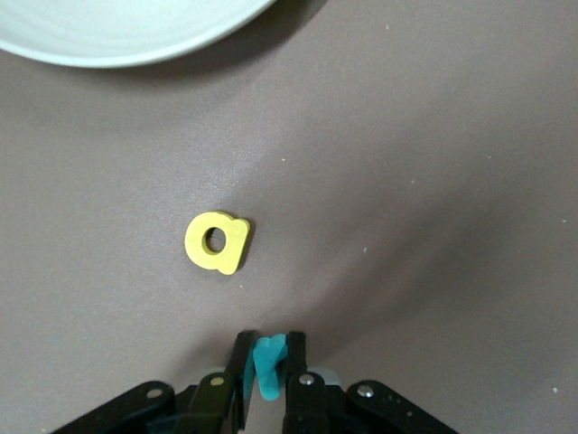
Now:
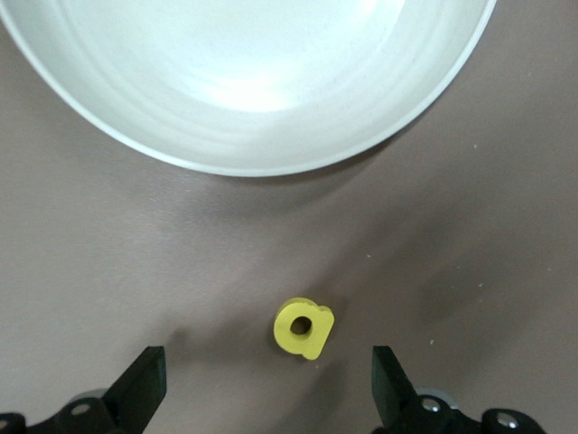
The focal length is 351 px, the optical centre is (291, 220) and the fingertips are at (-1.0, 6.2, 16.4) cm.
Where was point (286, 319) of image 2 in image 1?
[197, 231]
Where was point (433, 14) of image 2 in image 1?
out of view
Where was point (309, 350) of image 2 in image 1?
[224, 264]
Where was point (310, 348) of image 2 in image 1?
[225, 262]
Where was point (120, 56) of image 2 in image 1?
out of view
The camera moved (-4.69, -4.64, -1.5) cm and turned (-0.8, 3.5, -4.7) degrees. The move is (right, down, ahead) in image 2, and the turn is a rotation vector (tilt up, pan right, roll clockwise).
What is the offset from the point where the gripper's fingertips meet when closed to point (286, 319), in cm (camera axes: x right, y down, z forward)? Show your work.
Match in image 1: (197, 231)
Lens distortion: small
Without the rotation = (197, 231) rotated by (0.8, -3.5, 4.7) degrees = (173, 217)
Disparity in x = 173 - 286 = -113 px
Pixels from centre = 173 - 291 = -118 px
Depth = (focal length * move right - pixels from centre * move ahead) / disparity = (351 * (-4.69) - (-118) * (-1.5)) / (-113) = (-1646.19 - 177) / (-113) = -1823.19 / (-113) = 16.1 cm
Right of the camera = (x - centre x) * depth / focal length = (286 - 291) * 16.1 / 351 = -0.2 cm
Down from the camera = (y - centre y) * depth / focal length = (319 - 220) * 16.1 / 351 = 4.5 cm
Offset = (right, down, depth) - fingertips = (-0.2, 4.5, 16.1) - (-1.0, 6.2, 16.4) = (0.8, -1.7, -0.3) cm
Is that point where the fingertips would close? maybe
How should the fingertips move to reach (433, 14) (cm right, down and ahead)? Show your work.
Match in image 1: out of view, so can't triangulate
Depth by eye: about 15.1 cm
Right of the camera = (x - centre x) * depth / focal length = (433 - 291) * 15.1 / 351 = 6.1 cm
Down from the camera = (y - centre y) * depth / focal length = (14 - 220) * 15.1 / 351 = -8.9 cm
Offset = (right, down, depth) - fingertips = (6.1, -8.9, 15.1) - (-1.0, 6.2, 16.4) = (7.1, -15.1, -1.3) cm
Is that point where the fingertips would close? no
